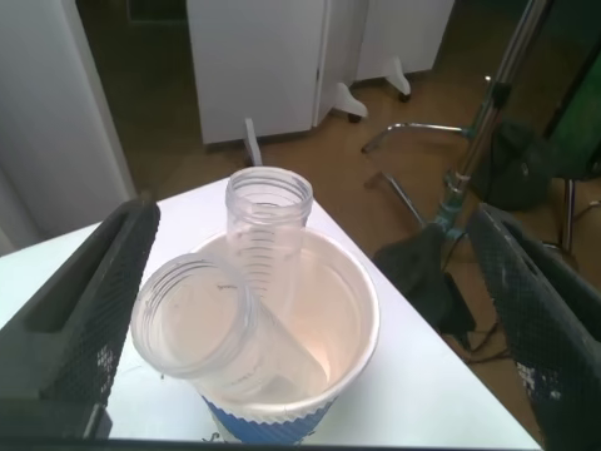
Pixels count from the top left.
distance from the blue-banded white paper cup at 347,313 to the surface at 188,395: 107mm.
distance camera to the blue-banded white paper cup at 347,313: 148mm.
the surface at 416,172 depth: 1433mm.
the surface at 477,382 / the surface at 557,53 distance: 2508mm.
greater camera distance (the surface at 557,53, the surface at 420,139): The surface at 557,53.
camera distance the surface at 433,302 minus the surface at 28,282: 702mm.
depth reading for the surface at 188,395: 203mm.
